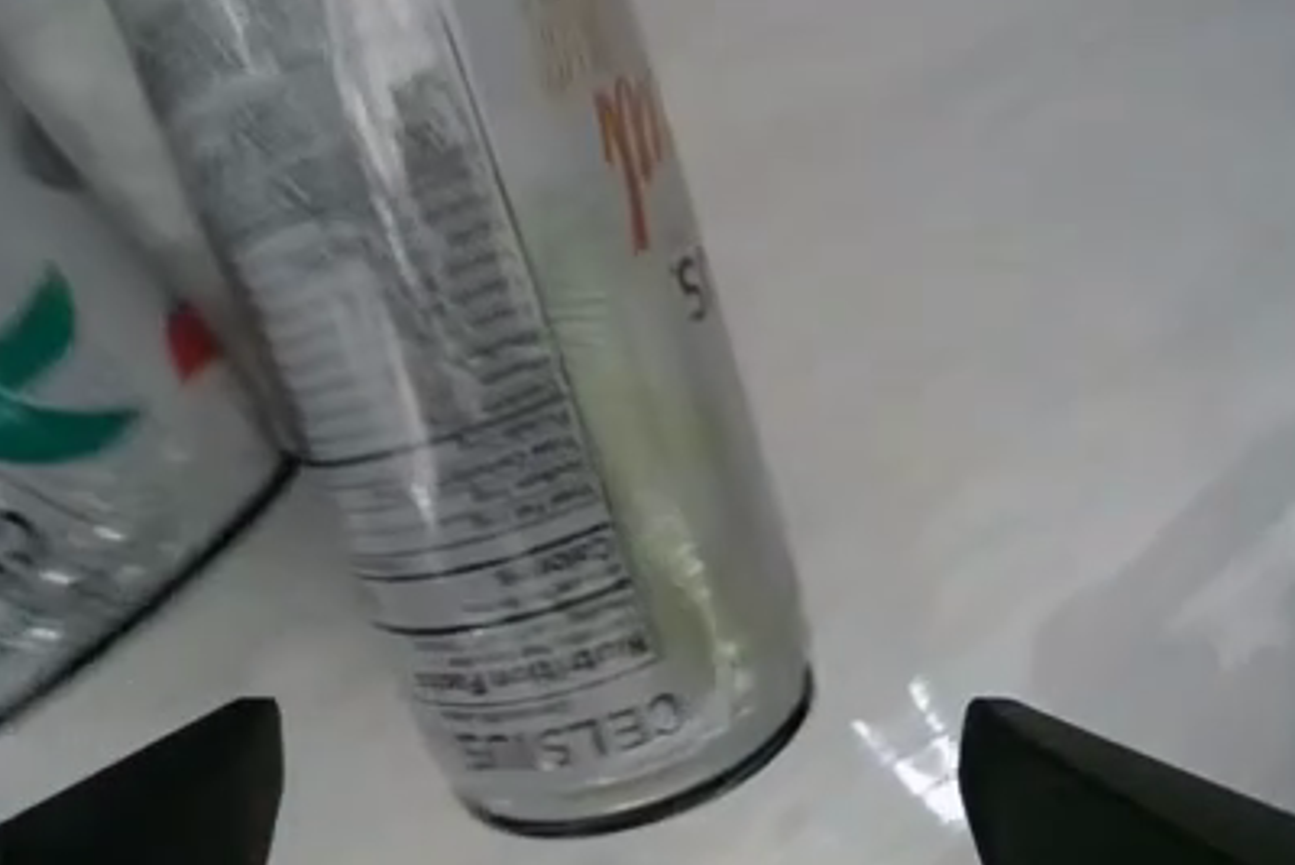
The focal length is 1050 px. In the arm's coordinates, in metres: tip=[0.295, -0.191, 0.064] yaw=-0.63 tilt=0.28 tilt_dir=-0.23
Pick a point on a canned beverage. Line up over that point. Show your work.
Canned beverage: at (412, 115)
Going straight down, the gripper lands at: (588, 711)
Gap right in the image ≈ -0.018 m
Gap up in the image ≈ 0.061 m
Image right, in the arm's axes = (cos(yaw), sin(yaw)) = (cos(-0.63), sin(-0.63)) = (0.808, -0.589)
Image up, in the arm's axes = (-sin(yaw), cos(yaw)) = (0.589, 0.808)
Move = gap right × image right + gap up × image up = -0.018 × (0.808, -0.589) + 0.061 × (0.589, 0.808) = (0.021, 0.060) m
Goal = tip + move = (0.295, -0.191) + (0.021, 0.060) = (0.316, -0.131) m
Length of the move = √(0.021² + 0.060²) = 0.064 m
Lined up to begin with (within 0.02 m)? 0.064 ≥ 0.02, so no
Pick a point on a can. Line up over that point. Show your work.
Can: at (14, 461)
Going straight down, the gripper lands at: (588, 711)
Gap right in the image ≈ -0.056 m
Gap up in the image ≈ 0.030 m
Image right, in the arm's axes = (cos(yaw), sin(yaw)) = (cos(-0.63), sin(-0.63)) = (0.808, -0.589)
Image up, in the arm's axes = (-sin(yaw), cos(yaw)) = (0.589, 0.808)
Move = gap right × image right + gap up × image up = -0.056 × (0.808, -0.589) + 0.030 × (0.589, 0.808) = (-0.028, 0.057) m
Goal = tip + move = (0.295, -0.191) + (-0.028, 0.057) = (0.267, -0.134) m
Length of the move = √((-0.028)² + 0.057²) = 0.064 m
Lined up to begin with (within 0.02 m)? 0.064 ≥ 0.02, so no
